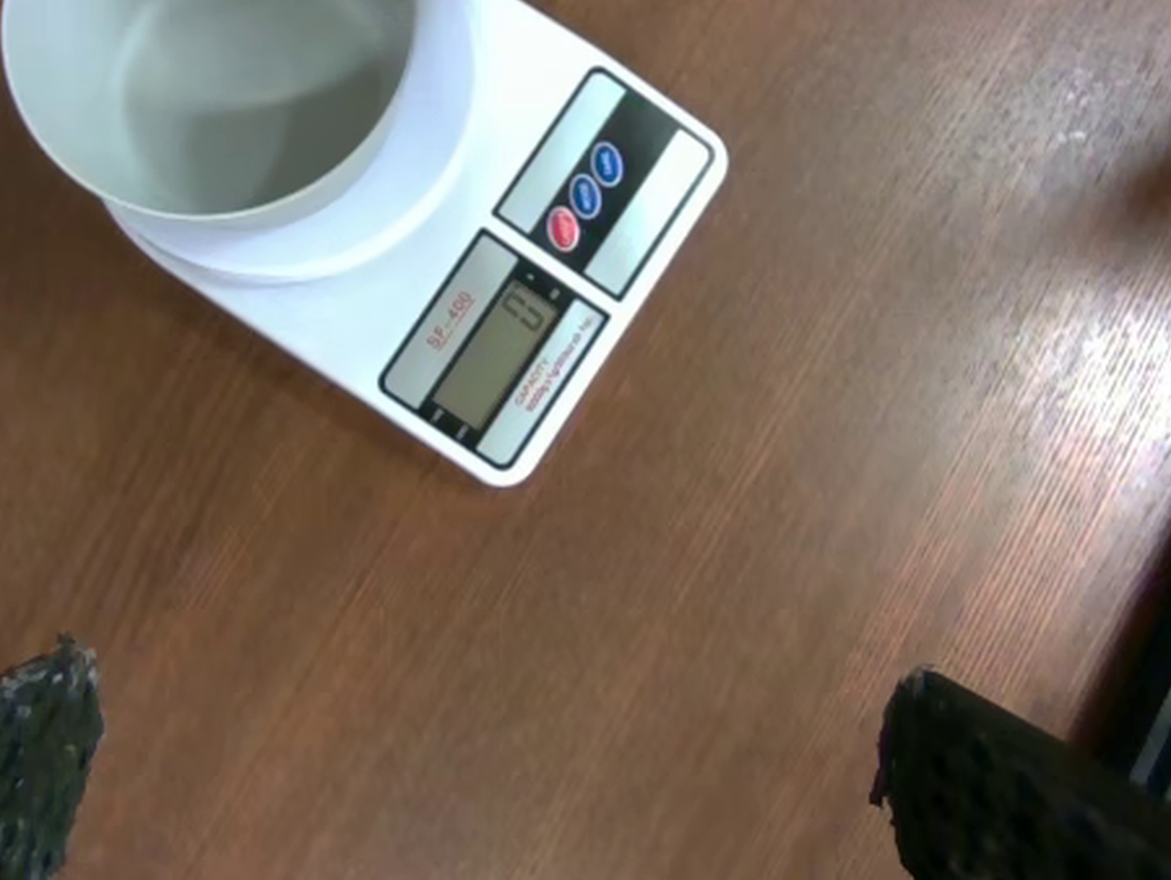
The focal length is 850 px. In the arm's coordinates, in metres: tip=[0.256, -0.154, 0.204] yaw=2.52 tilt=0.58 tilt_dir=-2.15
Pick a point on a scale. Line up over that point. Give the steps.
Scale: pixel (454, 290)
Where the gripper would land: (516, 579)
Error right in the image ≈ -0.022 m
Error up in the image ≈ 0.101 m
Image right, in the arm's axes = (cos(yaw), sin(yaw)) = (cos(2.52), sin(2.52)) = (-0.813, 0.582)
Image up, in the arm's axes = (-sin(yaw), cos(yaw)) = (-0.582, -0.813)
Move = error right × image right + error up × image up = -0.022 × (-0.813, 0.582) + 0.101 × (-0.582, -0.813) = (-0.041, -0.095) m
Target = tip + move = (0.256, -0.154) + (-0.041, -0.095) = (0.215, -0.249) m
Distance to move = √((-0.041)² + (-0.095)²) = 0.103 m
Lined up before moving (within 0.02 m)? 0.103 ≥ 0.02, so no
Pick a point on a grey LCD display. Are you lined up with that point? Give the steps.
Grey LCD display: pixel (521, 318)
Where the gripper would land: (516, 579)
Error right in the image ≈ 0.002 m
Error up in the image ≈ 0.092 m
Image right, in the arm's axes = (cos(yaw), sin(yaw)) = (cos(2.52), sin(2.52)) = (-0.813, 0.582)
Image up, in the arm's axes = (-sin(yaw), cos(yaw)) = (-0.582, -0.813)
Move = error right × image right + error up × image up = 0.002 × (-0.813, 0.582) + 0.092 × (-0.582, -0.813) = (-0.055, -0.074) m
Target = tip + move = (0.256, -0.154) + (-0.055, -0.074) = (0.201, -0.228) m
Distance to move = √((-0.055)² + (-0.074)²) = 0.092 m
Lined up (within 0.02 m)? 0.092 ≥ 0.02, so no
